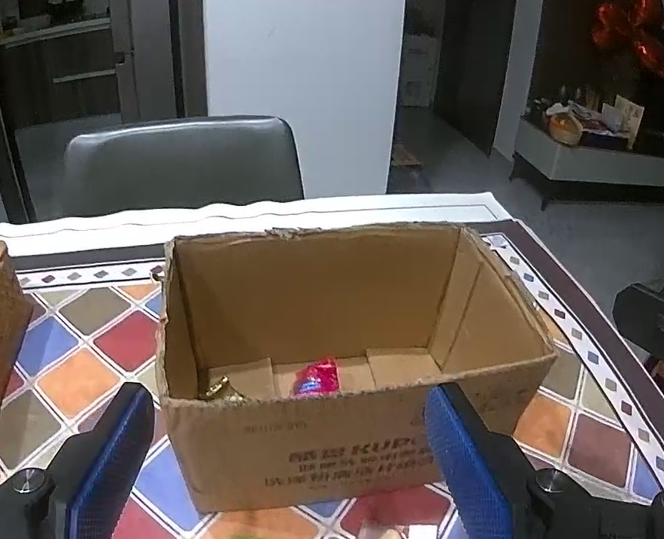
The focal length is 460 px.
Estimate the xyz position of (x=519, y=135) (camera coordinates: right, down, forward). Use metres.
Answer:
(1.057, -0.739, 2.363)

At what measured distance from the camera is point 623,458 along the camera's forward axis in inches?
13.71

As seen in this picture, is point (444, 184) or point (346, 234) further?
point (444, 184)

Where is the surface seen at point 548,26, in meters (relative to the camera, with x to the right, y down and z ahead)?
(1.182, -1.277, 2.026)

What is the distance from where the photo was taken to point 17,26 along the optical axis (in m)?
2.556

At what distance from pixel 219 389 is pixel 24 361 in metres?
0.218

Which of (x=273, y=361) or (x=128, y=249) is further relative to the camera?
(x=128, y=249)

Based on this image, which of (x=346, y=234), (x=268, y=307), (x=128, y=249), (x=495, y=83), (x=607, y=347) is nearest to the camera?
(x=346, y=234)

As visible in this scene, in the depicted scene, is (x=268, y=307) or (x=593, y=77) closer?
(x=268, y=307)

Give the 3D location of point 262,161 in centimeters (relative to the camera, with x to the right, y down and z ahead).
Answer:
(-10.4, -16.3, 67.7)

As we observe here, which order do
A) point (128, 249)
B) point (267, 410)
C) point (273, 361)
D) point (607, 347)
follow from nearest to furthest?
point (267, 410), point (273, 361), point (607, 347), point (128, 249)

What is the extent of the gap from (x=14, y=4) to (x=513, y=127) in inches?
144.72

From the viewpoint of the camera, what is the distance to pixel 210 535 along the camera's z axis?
0.937 ft

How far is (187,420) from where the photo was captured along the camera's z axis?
214mm

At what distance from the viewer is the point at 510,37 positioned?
2.346 metres

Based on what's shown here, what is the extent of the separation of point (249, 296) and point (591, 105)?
8.428 feet

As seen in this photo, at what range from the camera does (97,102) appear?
2.825 metres

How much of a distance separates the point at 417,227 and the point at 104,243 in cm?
42.6

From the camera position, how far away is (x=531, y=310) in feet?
0.928

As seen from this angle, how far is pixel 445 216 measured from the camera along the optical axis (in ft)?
2.227

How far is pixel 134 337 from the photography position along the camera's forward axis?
436mm

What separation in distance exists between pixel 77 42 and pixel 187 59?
213.6 cm

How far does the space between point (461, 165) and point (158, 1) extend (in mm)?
1980
